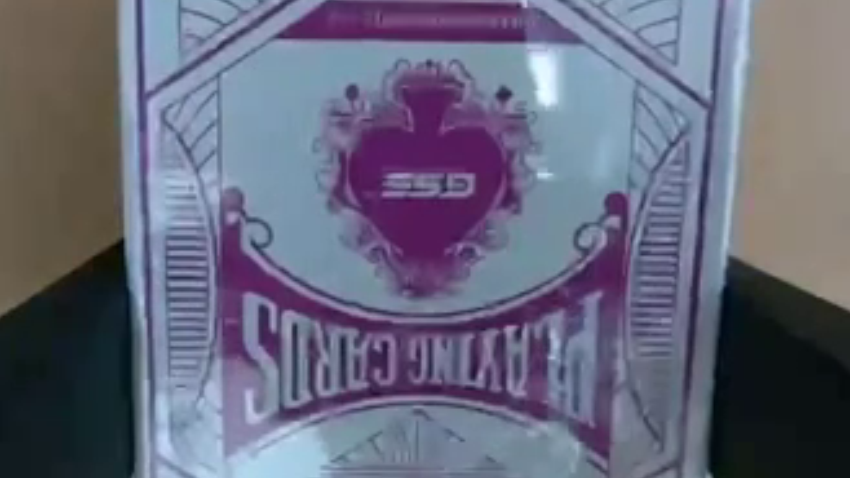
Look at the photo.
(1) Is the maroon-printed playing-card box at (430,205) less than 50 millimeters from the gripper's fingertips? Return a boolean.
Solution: true
